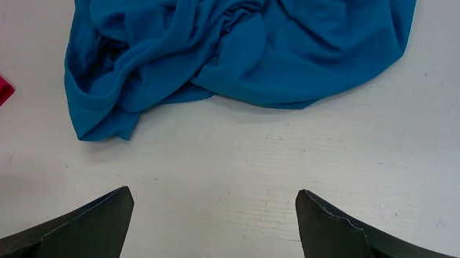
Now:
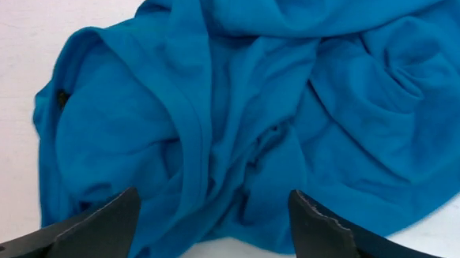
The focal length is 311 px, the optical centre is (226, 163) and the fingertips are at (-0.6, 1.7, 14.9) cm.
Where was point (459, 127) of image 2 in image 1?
[376, 16]
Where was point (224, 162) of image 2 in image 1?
[206, 15]
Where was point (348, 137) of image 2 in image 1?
[300, 28]
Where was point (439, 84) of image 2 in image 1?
out of view
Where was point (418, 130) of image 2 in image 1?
[349, 20]
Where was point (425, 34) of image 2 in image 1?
out of view
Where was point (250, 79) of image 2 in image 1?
out of view
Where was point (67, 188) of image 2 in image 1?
[92, 23]
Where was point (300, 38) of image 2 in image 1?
out of view
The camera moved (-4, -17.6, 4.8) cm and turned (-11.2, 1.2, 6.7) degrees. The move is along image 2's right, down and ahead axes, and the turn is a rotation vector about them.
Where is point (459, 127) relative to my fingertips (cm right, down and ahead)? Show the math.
Match in image 1: (376, 16)
Lens distortion: small
With the camera's turn undone = (376, 16) rotated by (11.2, -1.2, -6.7) degrees = (363, -84)
Parallax in y = -84 − 127 = -211 px
Pixels from centre = -84 − 163 = -247 px
Depth = (focal length × move down − pixels from centre × move ahead) / parallax = (311 × (-17.6) − (-247) × 4.8) / (-211) = (-5473.6 − (-1185.6)) / (-211) = -4288 / (-211) = 20.3 cm
Right of the camera ≈ 15.5 cm
Down from the camera ≈ -2.4 cm
From the fingertips = (right, down, depth) − fingertips = (15.5, -2.4, 20.3) − (-0.6, 1.7, 14.9) = (16.1, -4.1, 5.4) cm
Would closing now pinch that exact spot? no
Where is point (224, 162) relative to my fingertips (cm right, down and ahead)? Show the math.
Match in image 1: (206, 15)
Lens distortion: small
With the camera's turn undone = (206, 15) rotated by (11.2, -1.2, -6.7) degrees = (173, -64)
Parallax in y = -64 − 162 = -226 px
Pixels from centre = -64 − 163 = -227 px
Depth = (focal length × move down − pixels from centre × move ahead) / parallax = (311 × (-17.6) − (-227) × 4.8) / (-226) = (-5473.6 − (-1089.6)) / (-226) = -4384 / (-226) = 19.4 cm
Right of the camera = (x − centre x) × depth / focal length = (224 − 226) × 19.4 / 311 = -0.1 cm
Down from the camera = (y − centre y) × depth / focal length = (162 − 163) × 19.4 / 311 = -0.1 cm
From the fingertips = (right, down, depth) − fingertips = (-0.1, -0.1, 19.4) − (-0.6, 1.7, 14.9) = (0.5, -1.8, 4.5) cm
Would closing now pinch that exact spot? no
